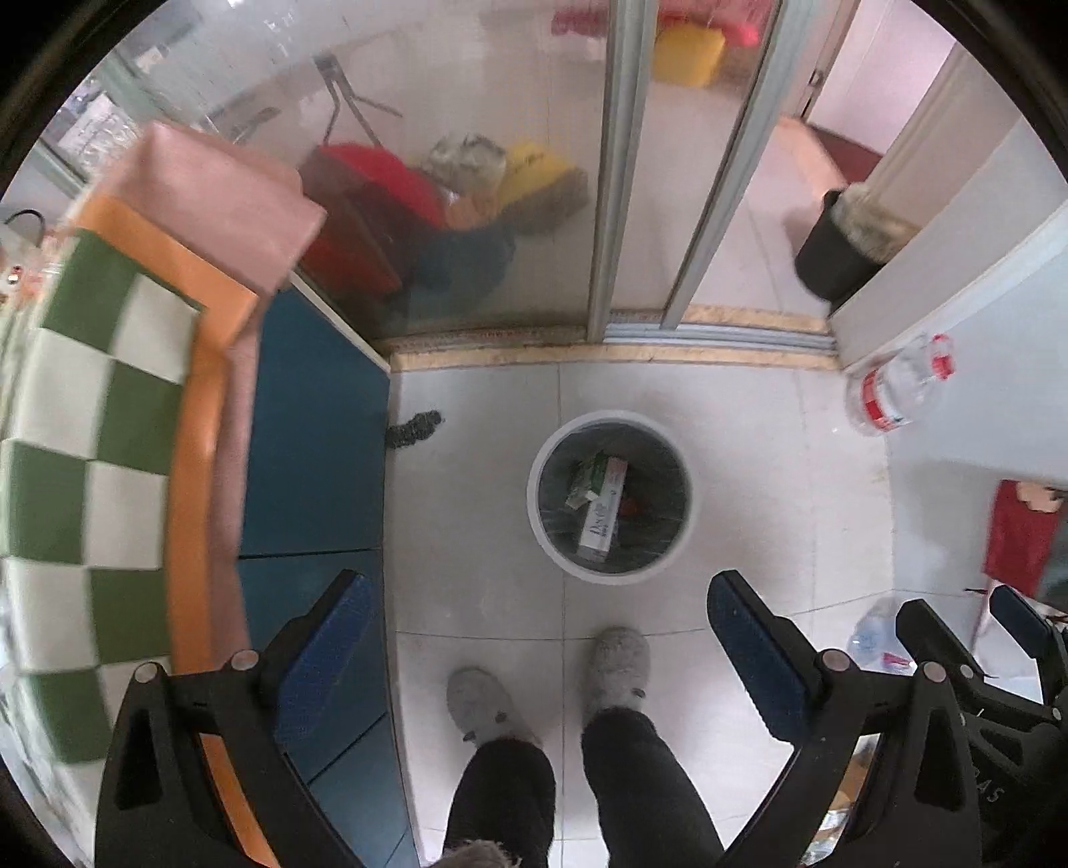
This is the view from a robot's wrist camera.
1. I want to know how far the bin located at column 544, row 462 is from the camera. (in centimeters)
58.2 centimeters
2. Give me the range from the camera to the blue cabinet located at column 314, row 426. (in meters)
0.513 meters
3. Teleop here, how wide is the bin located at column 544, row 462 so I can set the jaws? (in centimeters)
24.0 centimeters
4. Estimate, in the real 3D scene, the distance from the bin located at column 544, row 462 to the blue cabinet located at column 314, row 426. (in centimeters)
33.4 centimeters
